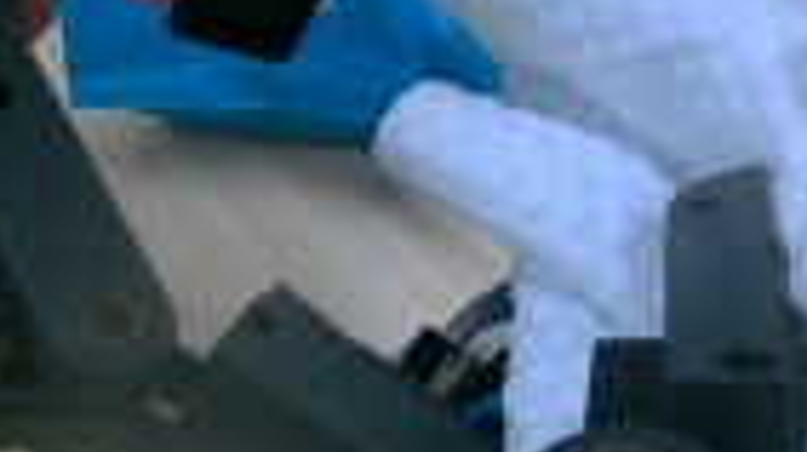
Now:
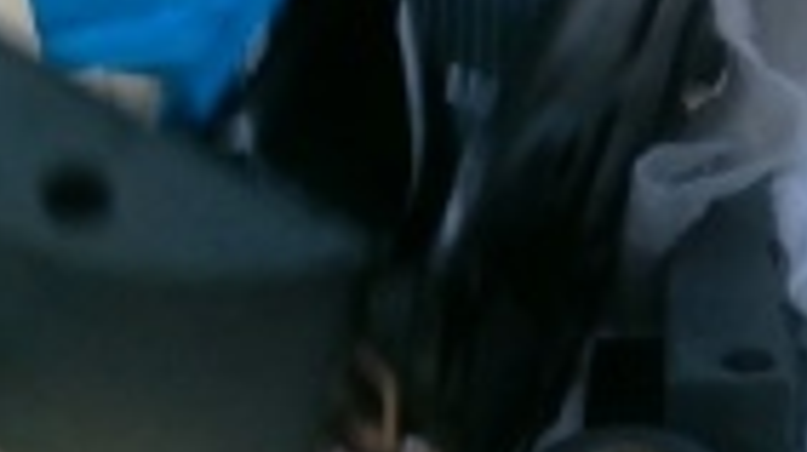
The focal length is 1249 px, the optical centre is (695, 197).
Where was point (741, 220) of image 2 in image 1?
on the gripper
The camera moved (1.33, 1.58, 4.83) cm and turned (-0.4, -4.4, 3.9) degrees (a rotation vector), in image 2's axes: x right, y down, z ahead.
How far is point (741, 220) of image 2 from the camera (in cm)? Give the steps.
Same point in image 1: it moves with the camera, so can't triangulate
Depth ≈ 9.2 cm
